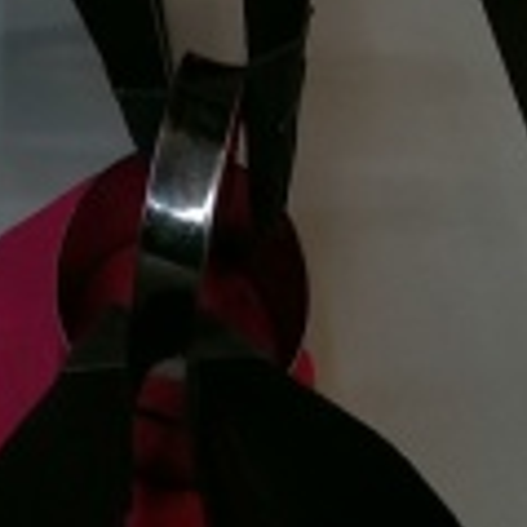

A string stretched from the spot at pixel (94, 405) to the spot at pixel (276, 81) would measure 3 inches.
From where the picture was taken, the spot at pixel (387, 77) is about 9 inches away.
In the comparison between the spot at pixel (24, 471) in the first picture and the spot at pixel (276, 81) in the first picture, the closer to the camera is the spot at pixel (24, 471) in the first picture.
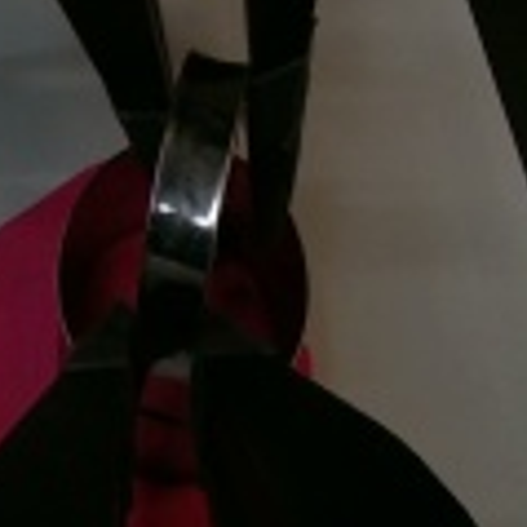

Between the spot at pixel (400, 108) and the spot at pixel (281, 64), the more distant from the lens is the spot at pixel (400, 108).
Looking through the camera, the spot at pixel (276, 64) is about 6 inches away.
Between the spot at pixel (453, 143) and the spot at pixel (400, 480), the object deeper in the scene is the spot at pixel (453, 143).
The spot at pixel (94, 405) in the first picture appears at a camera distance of 4 inches.
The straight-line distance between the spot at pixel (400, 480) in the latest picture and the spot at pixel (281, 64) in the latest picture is 3 inches.
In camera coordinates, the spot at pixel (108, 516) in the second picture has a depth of 3 inches.
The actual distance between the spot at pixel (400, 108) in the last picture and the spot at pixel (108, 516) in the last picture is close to 6 inches.
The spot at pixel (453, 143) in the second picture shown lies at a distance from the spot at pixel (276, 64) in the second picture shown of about 4 inches.
